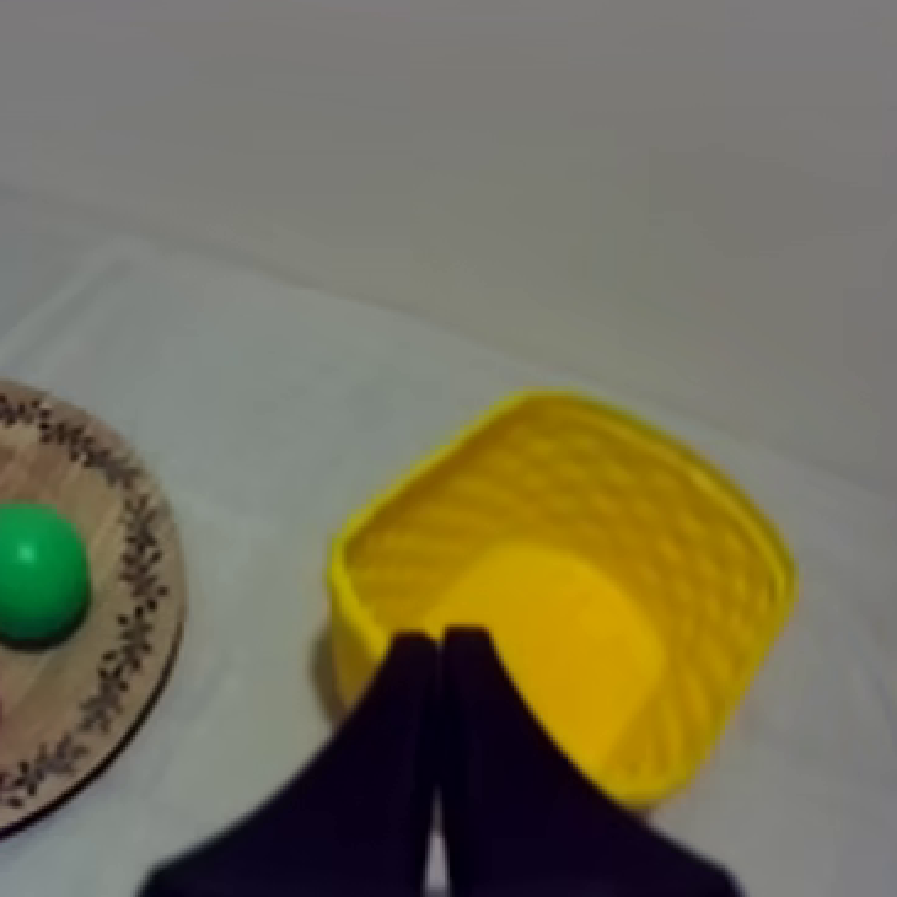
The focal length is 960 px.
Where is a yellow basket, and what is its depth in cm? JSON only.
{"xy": [561, 507], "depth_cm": 53.6}
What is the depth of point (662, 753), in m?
0.427
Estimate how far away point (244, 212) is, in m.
0.656
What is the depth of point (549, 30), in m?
0.545
